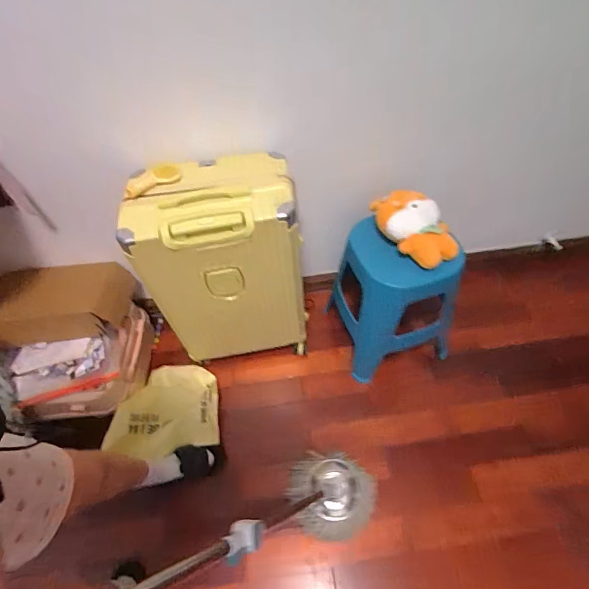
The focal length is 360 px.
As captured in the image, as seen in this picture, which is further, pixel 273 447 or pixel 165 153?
pixel 273 447

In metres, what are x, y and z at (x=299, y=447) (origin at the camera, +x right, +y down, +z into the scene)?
(0.018, 0.500, 1.179)

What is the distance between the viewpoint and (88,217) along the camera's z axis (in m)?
1.102

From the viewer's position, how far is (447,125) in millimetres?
1068

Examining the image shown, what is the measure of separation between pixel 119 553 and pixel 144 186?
3.263 feet

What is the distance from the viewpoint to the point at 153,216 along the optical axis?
85.2 cm

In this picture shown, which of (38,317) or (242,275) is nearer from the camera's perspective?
(242,275)

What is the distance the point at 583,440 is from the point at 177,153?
1492 mm

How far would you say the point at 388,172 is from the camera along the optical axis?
1.211 m

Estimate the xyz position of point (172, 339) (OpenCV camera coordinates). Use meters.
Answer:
(-0.494, 0.184, 1.469)

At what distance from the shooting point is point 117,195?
1.078m

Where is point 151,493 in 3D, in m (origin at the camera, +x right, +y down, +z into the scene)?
(-0.438, 0.611, 1.107)

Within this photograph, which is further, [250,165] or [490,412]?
[490,412]

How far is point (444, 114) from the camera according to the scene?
101.1 cm

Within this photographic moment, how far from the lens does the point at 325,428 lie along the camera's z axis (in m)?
1.212

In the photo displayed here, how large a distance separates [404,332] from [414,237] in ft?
1.088

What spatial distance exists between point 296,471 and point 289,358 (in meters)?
0.389

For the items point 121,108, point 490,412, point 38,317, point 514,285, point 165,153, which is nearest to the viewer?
point 121,108

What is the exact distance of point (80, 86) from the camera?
83.8 centimetres

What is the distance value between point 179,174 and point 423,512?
1166 mm

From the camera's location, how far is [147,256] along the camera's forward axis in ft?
2.876

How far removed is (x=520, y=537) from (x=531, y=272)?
3.184 feet

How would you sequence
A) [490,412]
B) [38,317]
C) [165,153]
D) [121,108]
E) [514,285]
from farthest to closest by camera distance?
1. [514,285]
2. [490,412]
3. [38,317]
4. [165,153]
5. [121,108]
